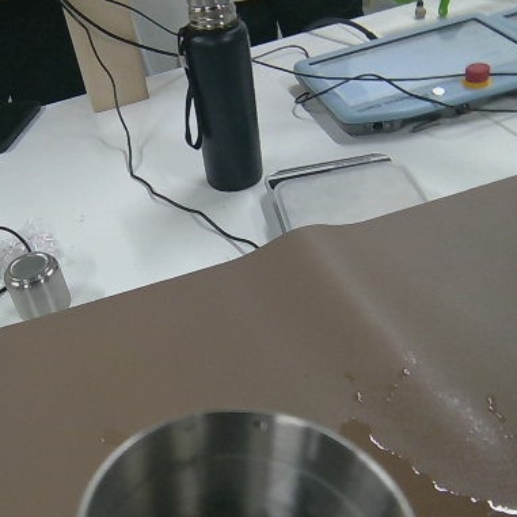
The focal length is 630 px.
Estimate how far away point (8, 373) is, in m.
0.445
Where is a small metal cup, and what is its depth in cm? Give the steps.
Location: (34, 281)
Edges: (10, 294), (61, 275)
Size in pixels = √((61 − 10)² + (294 − 275)²) = 54 px
Actual size ≈ 5.3 cm
Distance from the camera = focal length × actual size / size in pixels = 630 × 5.3 / 54 = 61.8 cm
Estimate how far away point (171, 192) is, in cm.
79.1
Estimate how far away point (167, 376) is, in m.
0.417
